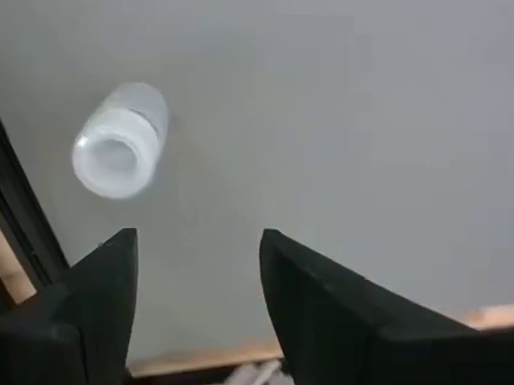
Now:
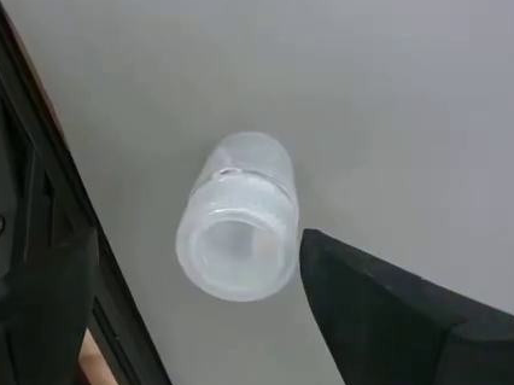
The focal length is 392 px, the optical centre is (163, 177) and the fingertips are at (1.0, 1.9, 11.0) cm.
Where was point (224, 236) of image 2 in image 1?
[107, 149]
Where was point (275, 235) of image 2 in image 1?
[142, 153]
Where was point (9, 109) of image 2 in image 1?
out of view
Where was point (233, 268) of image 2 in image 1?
[110, 172]
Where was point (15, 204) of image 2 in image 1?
out of view
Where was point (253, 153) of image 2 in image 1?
[137, 99]
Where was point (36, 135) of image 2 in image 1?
out of view
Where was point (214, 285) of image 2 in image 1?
[96, 185]
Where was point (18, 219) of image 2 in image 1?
out of view
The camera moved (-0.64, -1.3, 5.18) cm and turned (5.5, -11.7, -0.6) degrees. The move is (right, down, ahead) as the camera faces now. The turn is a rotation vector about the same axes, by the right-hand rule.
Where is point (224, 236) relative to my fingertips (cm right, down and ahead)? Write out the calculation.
Match in image 1: (107, 149)
Lens distortion: small
Without the rotation = (107, 149) rotated by (-5.5, 11.7, 0.6) degrees = (188, 187)
Shift in y = 187 − 236 = -49 px
Pixels from centre = 187 − 177 = 10 px
Depth = (focal length × move down − pixels from centre × move ahead) ÷ shift = (392 × (-1.3) − 10 × 5.18) ÷ (-49) = (-509.6 − 51.8) ÷ (-49) = -561.4 ÷ (-49) = 11.5 cm
Right of the camera = (x − centre x) × depth ÷ focal length = (224 − 163) × 11.5 ÷ 392 = 1.8 cm
Down from the camera = (y − centre y) × depth ÷ focal length = (236 − 177) × 11.5 ÷ 392 = 1.7 cm
From the fingertips = (right, down, depth) − fingertips = (1.8, 1.7, 11.5) − (1.0, 1.9, 11.0) = (0.8, -0.2, 0.5) cm
Between the fingers? maybe
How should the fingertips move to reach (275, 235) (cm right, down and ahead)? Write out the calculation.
Match in image 1: (142, 153)
Lens distortion: small
Without the rotation = (142, 153) rotated by (-5.5, 11.7, 0.6) degrees = (223, 191)
Shift in x = 223 − 275 = -52 px
Pixels from centre = 223 − 163 = 60 px
Depth = (focal length × move right − pixels from centre × move ahead) ÷ shift = (392 × (-0.64) − 60 × 5.18) ÷ (-52) = (-250.88 − 310.8) ÷ (-52) = -561.68 ÷ (-52) = 10.8 cm
Right of the camera = (x − centre x) × depth ÷ focal length = (275 − 163) × 10.8 ÷ 392 = 3.1 cm
Down from the camera = (y − centre y) × depth ÷ focal length = (235 − 177) × 10.8 ÷ 392 = 1.6 cm
From the fingertips = (right, down, depth) − fingertips = (3.1, 1.6, 10.8) − (1.0, 1.9, 11.0) = (2.1, -0.3, -0.2) cm
Between the fingers? maybe
